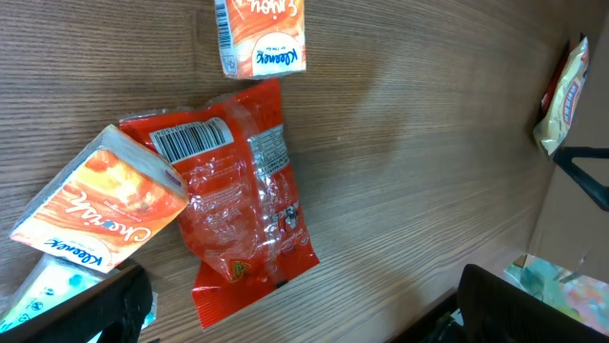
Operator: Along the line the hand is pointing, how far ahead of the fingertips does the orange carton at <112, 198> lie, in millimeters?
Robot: about 60 millimeters
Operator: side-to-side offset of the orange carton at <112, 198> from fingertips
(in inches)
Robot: left by 3.7 inches
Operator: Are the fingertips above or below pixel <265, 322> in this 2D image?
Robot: above
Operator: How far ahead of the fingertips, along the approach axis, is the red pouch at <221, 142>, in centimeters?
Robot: about 10.7 centimeters
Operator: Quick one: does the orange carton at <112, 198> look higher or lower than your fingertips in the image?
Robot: higher
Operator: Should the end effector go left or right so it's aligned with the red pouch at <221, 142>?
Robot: left
